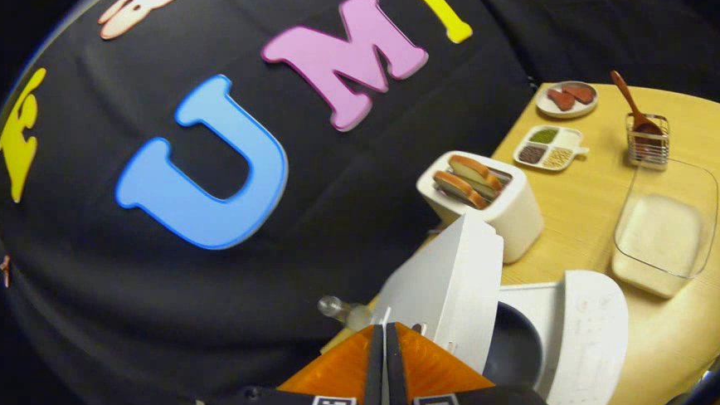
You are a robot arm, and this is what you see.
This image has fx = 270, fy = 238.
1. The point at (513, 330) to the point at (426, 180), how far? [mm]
361 millimetres
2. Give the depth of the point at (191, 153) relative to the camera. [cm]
40.9 centimetres
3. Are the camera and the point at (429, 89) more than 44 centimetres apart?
yes
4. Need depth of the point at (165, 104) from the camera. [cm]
36.0 centimetres
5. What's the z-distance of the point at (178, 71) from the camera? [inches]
14.0 inches
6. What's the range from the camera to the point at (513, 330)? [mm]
278 millimetres
